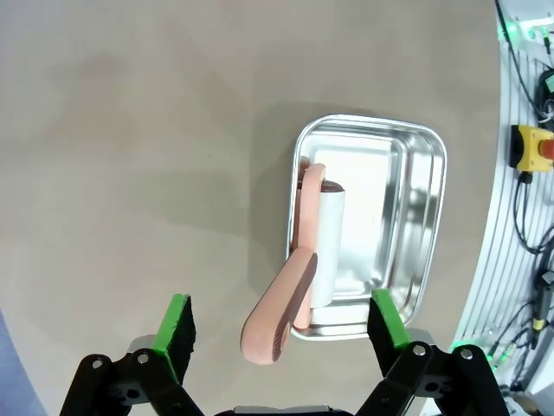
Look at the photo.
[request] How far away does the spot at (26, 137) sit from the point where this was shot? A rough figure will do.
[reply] Roughly 23 centimeters.
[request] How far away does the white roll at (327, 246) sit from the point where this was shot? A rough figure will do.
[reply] Roughly 25 centimeters.
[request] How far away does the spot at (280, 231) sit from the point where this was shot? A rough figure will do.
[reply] Roughly 29 centimeters.
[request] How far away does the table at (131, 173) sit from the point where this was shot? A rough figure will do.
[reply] Roughly 26 centimeters.
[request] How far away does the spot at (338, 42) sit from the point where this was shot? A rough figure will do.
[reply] Roughly 25 centimeters.
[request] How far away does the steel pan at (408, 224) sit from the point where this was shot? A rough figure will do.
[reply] Roughly 28 centimeters.
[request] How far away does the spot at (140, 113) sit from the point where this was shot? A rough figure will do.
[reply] Roughly 25 centimeters.
